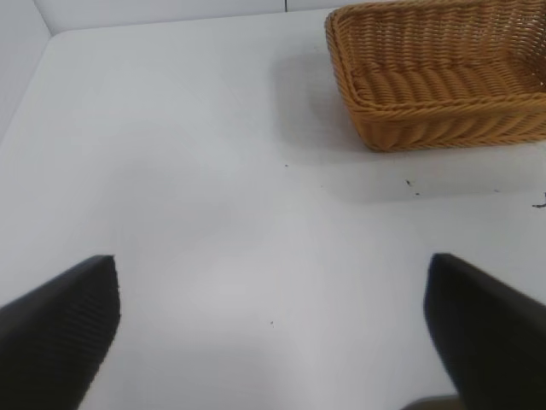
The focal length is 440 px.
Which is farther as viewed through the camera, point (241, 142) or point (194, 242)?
point (241, 142)

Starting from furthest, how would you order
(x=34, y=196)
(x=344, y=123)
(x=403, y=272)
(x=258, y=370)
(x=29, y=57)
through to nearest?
(x=29, y=57), (x=344, y=123), (x=34, y=196), (x=403, y=272), (x=258, y=370)

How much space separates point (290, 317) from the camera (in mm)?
342

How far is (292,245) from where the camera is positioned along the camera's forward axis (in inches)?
15.00

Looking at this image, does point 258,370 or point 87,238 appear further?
point 87,238

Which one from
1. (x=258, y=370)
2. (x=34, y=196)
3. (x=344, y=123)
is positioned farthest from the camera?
(x=344, y=123)

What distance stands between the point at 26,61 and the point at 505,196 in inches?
21.64

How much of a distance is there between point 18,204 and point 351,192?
31.2 centimetres

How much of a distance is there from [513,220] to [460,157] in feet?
0.26

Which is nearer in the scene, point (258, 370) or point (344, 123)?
point (258, 370)

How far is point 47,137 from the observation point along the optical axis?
18.58 inches

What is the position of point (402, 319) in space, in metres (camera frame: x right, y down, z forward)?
(0.096, 0.098, 0.342)

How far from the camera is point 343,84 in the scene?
397mm

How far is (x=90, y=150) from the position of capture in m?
0.46

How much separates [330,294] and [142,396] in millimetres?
156

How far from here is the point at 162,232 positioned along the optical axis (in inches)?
15.44

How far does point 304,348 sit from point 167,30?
461 mm

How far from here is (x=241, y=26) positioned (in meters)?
0.60

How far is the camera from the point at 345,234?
1.270ft

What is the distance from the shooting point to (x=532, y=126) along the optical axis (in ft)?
1.36

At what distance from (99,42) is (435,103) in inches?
17.49

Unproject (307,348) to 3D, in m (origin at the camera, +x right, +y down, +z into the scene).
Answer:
(0.022, 0.115, 0.328)

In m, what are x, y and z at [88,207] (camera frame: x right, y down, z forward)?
(-0.177, 0.012, 0.411)
